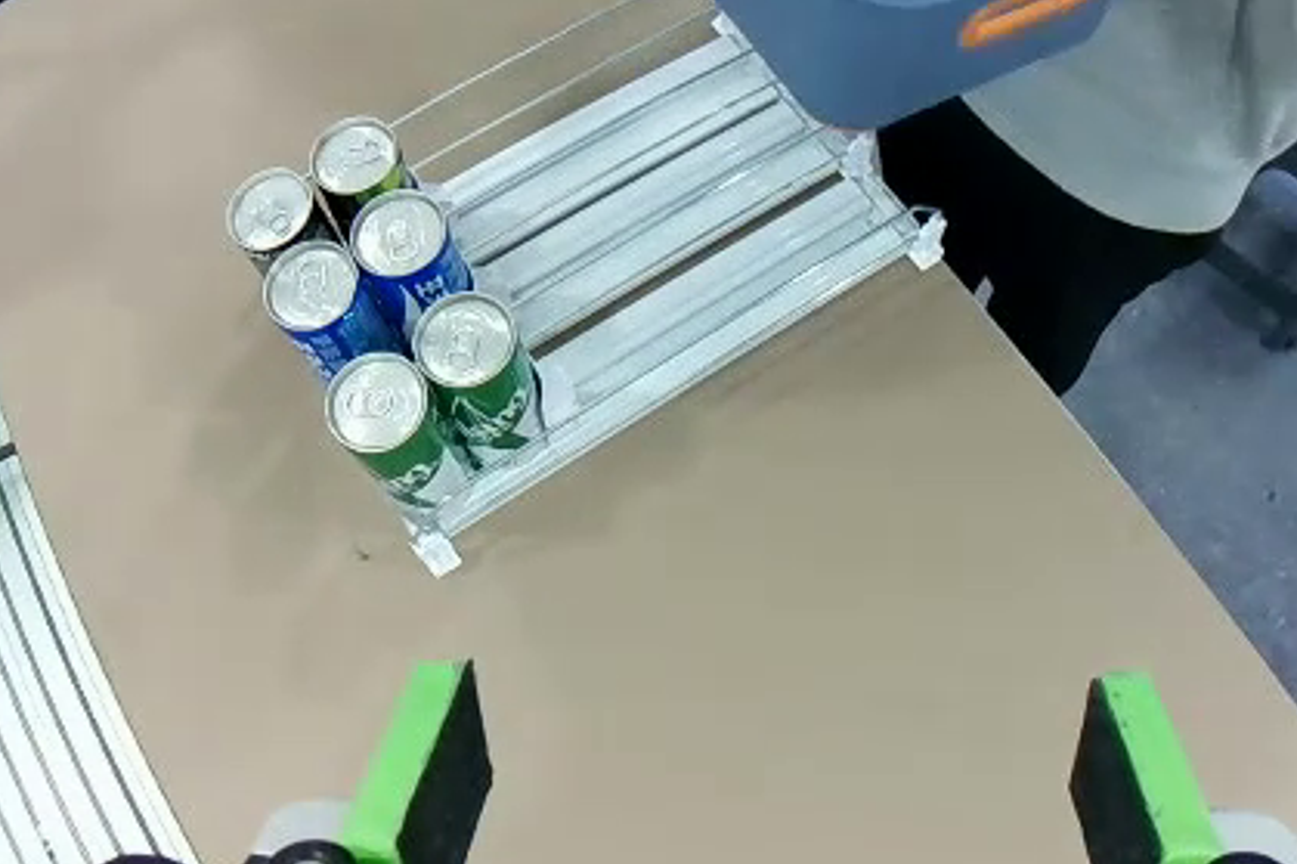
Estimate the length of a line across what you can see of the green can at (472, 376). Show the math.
Real size ≈ 4.9 cm
Edges: (436, 392), (527, 353)
Size in the image = √((527 − 436)² + (392 − 353)²) = 99 px
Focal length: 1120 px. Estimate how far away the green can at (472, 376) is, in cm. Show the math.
Distance from the camera = focal length × real size ÷ size in the image = 1120 × 4.9 ÷ 99 = 55.4 cm
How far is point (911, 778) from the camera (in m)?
0.604
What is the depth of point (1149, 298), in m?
1.739
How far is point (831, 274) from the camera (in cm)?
71.3
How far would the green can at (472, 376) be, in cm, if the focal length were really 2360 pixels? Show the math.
Distance from the camera = focal length × real size ÷ size in the image = 2360 × 4.9 ÷ 99 = 116.8 cm
